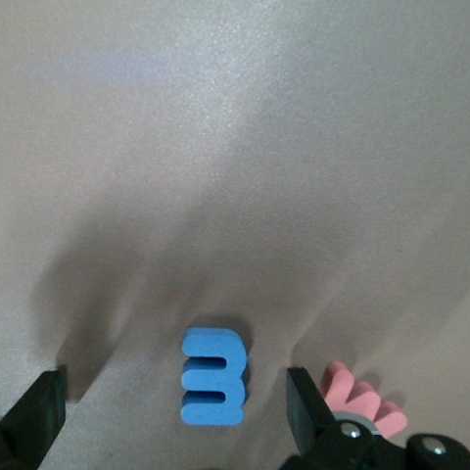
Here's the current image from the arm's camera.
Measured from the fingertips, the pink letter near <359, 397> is 7.4 cm away.
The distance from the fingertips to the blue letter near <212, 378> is 2.6 cm.
